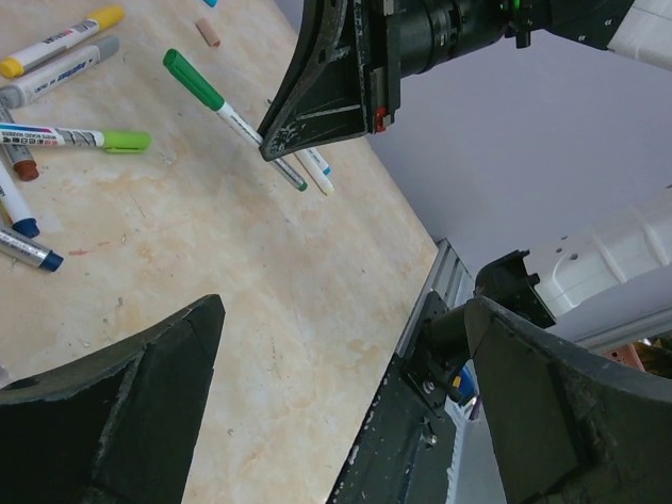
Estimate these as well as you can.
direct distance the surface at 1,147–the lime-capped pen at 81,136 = 4 cm
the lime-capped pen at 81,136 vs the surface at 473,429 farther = The surface at 473,429
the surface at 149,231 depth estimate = 28 cm
